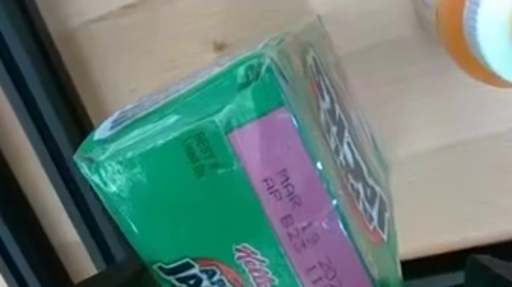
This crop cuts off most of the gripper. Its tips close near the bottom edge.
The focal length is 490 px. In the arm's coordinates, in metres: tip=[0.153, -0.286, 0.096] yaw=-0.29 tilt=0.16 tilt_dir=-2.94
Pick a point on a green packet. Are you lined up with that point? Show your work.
Green packet: at (234, 167)
Where the gripper would land: (309, 274)
Error right in the image ≈ -0.013 m
Error up in the image ≈ 0.032 m
Image right, in the arm's axes = (cos(yaw), sin(yaw)) = (cos(-0.29), sin(-0.29)) = (0.958, -0.286)
Image up, in the arm's axes = (-sin(yaw), cos(yaw)) = (0.286, 0.958)
Move = error right × image right + error up × image up = -0.013 × (0.958, -0.286) + 0.032 × (0.286, 0.958) = (-0.003, 0.034) m
Goal = tip + move = (0.153, -0.286) + (-0.003, 0.034) = (0.150, -0.252) m
Length of the move = √((-0.003)² + 0.034²) = 0.034 m
Lined up (within 0.02 m)? 0.034 ≥ 0.02, so no
